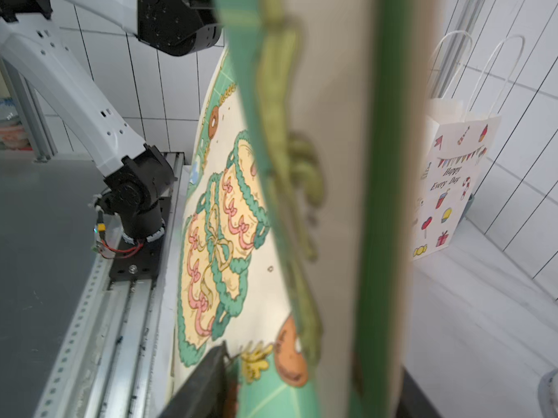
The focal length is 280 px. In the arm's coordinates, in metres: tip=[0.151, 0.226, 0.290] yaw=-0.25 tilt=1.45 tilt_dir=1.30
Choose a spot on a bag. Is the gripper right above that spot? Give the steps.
Bag: at (460, 132)
Where the gripper would land: below the picture
Offset right in the picture ~ 0.241 m
Offset up in the picture ~ 0.343 m
Picture right, in the arm's axes = (cos(yaw), sin(yaw)) = (cos(-0.25), sin(-0.25)) = (0.969, -0.247)
Picture up, in the arm's axes = (-sin(yaw), cos(yaw)) = (0.247, 0.969)
Move = offset right * picture right + offset up * picture up = 0.241 * (0.969, -0.247) + 0.343 * (0.247, 0.969) = (0.318, 0.273) m
Goal = tip + move = (0.151, 0.226) + (0.318, 0.273) = (0.469, 0.499) m
Length of the move = sqrt(0.318**2 + 0.273**2) = 0.419 m
Lined up (within 0.02 m)? 0.419 >= 0.02, so no
